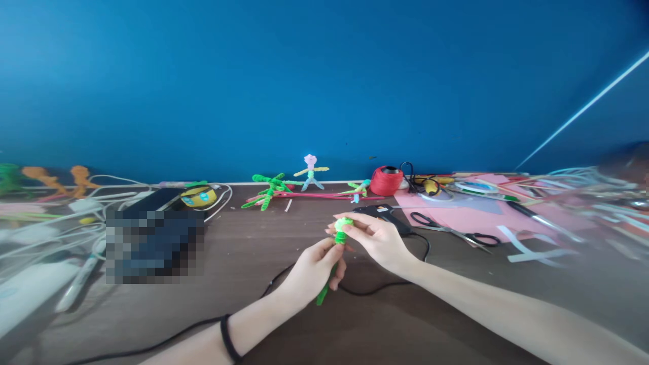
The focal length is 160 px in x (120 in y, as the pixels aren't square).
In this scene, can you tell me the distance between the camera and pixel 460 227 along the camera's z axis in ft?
1.093

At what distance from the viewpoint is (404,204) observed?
0.404 m

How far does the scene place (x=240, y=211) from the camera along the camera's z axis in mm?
382

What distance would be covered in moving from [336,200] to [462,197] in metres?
0.330

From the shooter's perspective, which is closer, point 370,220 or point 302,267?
point 302,267

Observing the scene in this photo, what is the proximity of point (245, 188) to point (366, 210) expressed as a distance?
1.119 ft

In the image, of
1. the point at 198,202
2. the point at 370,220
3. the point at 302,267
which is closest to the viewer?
the point at 302,267

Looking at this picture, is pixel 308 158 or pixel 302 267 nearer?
pixel 302 267

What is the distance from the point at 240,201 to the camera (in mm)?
413

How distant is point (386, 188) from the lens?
0.416 meters

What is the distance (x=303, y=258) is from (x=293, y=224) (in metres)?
0.134

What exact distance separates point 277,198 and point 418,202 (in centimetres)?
36.0

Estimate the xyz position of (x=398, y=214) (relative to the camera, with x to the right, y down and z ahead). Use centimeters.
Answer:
(18.7, 9.3, 37.8)

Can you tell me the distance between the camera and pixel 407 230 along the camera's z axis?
0.311m

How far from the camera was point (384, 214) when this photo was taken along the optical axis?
0.351m

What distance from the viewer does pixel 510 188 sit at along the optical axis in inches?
17.33

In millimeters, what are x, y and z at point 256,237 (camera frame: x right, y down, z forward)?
(-121, 138, 314)

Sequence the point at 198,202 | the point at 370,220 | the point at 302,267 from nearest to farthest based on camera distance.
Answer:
1. the point at 302,267
2. the point at 370,220
3. the point at 198,202

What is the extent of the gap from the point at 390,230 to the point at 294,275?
5.84 inches

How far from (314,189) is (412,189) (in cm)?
27.0

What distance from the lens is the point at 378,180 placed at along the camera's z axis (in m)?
0.419

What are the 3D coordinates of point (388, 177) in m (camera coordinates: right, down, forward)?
(0.170, -0.023, 0.393)
